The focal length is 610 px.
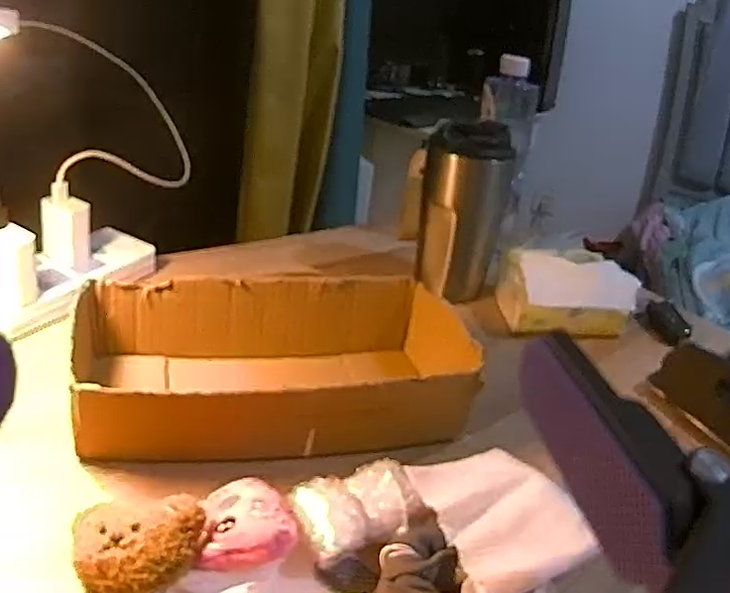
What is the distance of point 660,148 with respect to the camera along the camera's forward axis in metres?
1.994

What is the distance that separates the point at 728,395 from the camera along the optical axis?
0.469ft

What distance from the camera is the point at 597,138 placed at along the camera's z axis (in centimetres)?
208.1

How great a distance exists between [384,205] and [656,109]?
123.5 centimetres

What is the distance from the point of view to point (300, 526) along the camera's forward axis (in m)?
0.312

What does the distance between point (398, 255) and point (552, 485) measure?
0.401 meters

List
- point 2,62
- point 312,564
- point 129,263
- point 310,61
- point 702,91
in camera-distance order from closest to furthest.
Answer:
1. point 312,564
2. point 129,263
3. point 2,62
4. point 310,61
5. point 702,91

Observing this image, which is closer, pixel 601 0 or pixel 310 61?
pixel 310 61

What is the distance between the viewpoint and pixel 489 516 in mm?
321

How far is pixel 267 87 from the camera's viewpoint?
1.010 meters

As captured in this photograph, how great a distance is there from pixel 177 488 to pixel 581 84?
2086mm

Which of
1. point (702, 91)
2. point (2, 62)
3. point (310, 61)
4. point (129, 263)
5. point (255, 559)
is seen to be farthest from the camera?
point (702, 91)

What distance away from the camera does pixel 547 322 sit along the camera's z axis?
55.3cm

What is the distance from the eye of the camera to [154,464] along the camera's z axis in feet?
1.173

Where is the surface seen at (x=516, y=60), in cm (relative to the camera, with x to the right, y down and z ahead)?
(17.1, -24.6, 61.2)

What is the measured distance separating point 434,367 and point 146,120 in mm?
818

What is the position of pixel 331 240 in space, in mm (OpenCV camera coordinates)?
(-38, -65, 703)

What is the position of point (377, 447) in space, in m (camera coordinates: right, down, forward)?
(0.010, 0.102, 0.402)

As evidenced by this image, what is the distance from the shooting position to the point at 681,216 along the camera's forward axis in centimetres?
178.5

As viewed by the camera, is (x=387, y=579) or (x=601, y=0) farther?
(x=601, y=0)

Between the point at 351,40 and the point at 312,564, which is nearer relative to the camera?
the point at 312,564

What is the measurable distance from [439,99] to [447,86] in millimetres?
318

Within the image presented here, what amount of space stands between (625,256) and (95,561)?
6.953 feet
